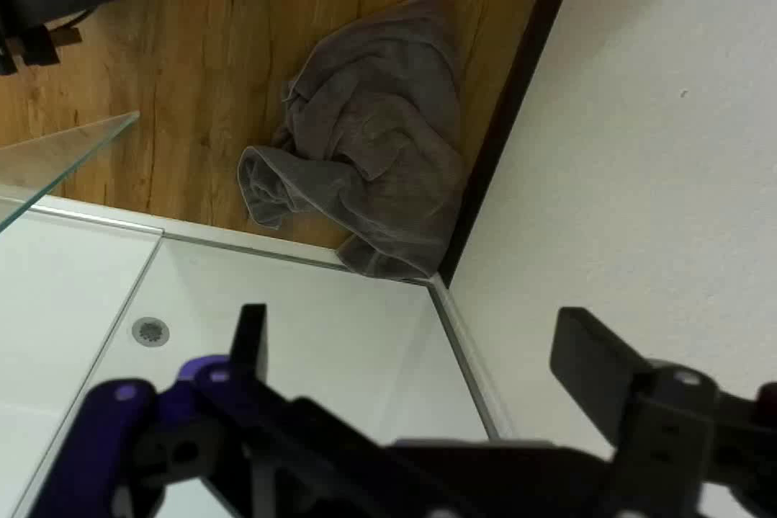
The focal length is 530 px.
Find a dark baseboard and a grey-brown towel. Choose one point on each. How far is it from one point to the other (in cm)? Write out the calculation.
Dark baseboard: pixel (495, 145), depth ≈ 133.1 cm
Grey-brown towel: pixel (388, 158), depth ≈ 131.8 cm
Gap across the image ≈ 27.4 cm
Depth gap = 133.1 - 131.8 = 1.3 cm
Distance = √(gap across the image² + depth gap²) = √(27.4² + 1.3²) = 27.4 cm
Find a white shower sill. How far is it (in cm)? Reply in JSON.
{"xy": [230, 238], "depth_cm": 146.6}
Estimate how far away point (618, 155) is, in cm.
84.3
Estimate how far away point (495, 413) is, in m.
1.08
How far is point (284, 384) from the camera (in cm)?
117.6
